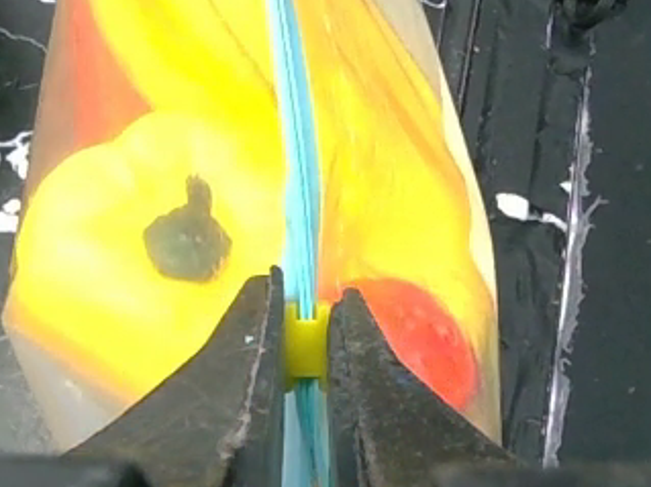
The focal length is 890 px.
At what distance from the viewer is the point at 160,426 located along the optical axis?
8.7 centimetres

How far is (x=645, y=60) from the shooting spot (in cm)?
47.1

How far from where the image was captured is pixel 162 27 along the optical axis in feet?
0.616

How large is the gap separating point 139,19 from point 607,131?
32.6 cm

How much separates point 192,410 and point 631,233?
38.6cm

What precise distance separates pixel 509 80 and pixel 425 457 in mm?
406

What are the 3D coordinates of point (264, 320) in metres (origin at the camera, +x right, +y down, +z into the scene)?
(-0.008, 0.011, 0.123)

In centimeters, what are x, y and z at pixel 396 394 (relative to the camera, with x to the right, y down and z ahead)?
(0.8, 1.6, 9.6)

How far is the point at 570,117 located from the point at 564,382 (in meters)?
0.139

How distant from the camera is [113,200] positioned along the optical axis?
19.1 cm

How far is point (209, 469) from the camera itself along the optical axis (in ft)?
0.241

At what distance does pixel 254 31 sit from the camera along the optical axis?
17.8 centimetres

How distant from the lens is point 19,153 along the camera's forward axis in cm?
42.0

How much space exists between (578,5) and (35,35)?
11.24 inches

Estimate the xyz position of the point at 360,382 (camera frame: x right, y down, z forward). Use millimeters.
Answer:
(4, 15, 99)

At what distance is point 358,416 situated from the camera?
0.293ft

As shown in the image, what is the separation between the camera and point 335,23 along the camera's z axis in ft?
0.599

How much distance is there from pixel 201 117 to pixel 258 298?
0.208 ft
